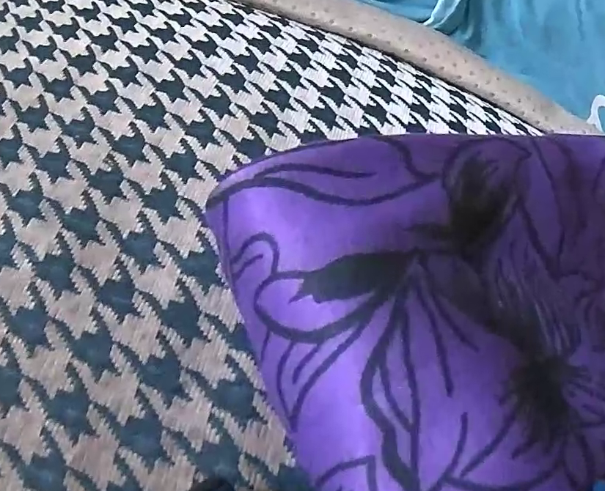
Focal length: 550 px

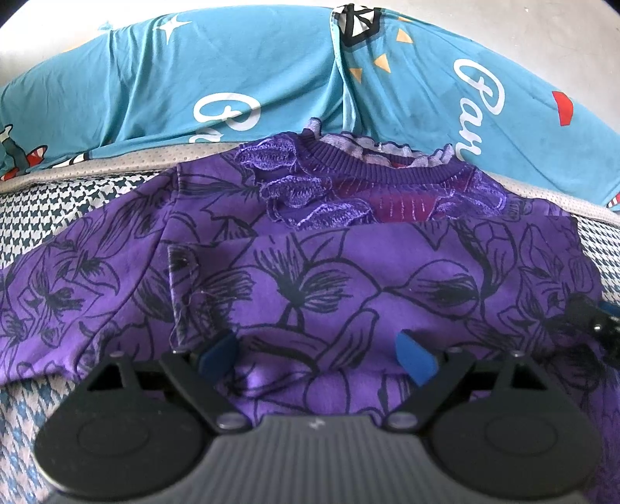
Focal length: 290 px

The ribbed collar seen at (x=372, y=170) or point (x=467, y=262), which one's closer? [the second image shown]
Point (x=467, y=262).
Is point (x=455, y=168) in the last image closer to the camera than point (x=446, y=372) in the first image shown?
No.
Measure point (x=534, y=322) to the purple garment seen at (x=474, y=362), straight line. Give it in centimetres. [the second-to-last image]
3.5 cm.
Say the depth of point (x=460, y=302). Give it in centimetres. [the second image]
17.8 cm.
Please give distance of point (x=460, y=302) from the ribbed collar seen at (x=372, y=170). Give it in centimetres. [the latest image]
14.6 cm.
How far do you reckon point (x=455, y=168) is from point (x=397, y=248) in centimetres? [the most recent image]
15.1 cm.
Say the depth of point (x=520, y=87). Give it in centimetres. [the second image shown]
25.3 cm.
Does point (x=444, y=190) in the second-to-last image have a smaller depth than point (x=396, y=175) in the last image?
Yes.
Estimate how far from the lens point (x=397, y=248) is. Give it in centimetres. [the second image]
19.4 cm.
